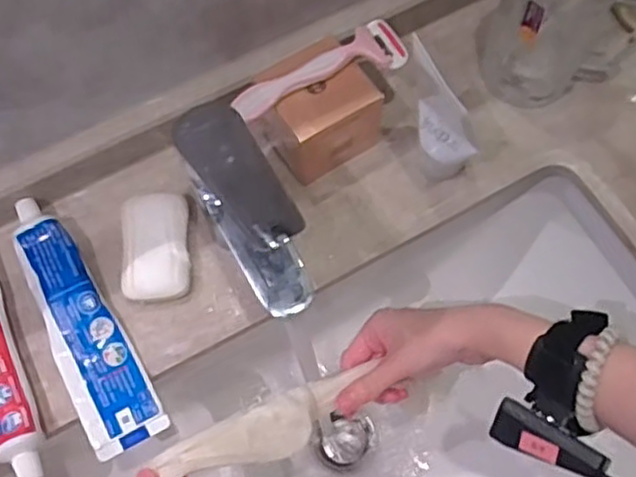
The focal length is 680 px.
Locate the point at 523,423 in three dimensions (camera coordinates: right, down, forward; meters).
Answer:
(0.131, 0.117, 0.429)

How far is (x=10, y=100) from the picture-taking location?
44.1cm

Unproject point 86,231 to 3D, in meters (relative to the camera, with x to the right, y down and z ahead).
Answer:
(-0.179, -0.006, 0.524)

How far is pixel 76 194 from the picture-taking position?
0.533 metres

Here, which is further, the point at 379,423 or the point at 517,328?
the point at 379,423

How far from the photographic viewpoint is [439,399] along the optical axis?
2.076 feet

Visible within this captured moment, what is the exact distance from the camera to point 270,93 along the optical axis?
47.7 cm

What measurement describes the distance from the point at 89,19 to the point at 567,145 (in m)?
0.372

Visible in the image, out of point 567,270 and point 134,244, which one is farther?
point 567,270

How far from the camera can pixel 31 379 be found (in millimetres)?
475

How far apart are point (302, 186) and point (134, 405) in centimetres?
20.4

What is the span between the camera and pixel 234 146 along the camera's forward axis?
1.267 ft

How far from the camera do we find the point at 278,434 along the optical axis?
0.467m

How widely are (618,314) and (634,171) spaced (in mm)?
122

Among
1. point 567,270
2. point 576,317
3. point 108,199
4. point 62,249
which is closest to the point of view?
point 576,317

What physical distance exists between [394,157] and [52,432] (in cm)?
32.2

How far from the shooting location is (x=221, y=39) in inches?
19.66

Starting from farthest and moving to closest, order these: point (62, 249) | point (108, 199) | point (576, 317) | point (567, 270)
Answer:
point (567, 270) > point (108, 199) > point (62, 249) > point (576, 317)

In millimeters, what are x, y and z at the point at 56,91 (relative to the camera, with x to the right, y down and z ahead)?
(-177, -99, 456)

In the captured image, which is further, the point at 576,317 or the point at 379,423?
the point at 379,423

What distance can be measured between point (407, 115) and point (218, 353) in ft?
0.817

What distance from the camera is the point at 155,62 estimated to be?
1.589 ft

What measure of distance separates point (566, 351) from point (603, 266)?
0.638ft
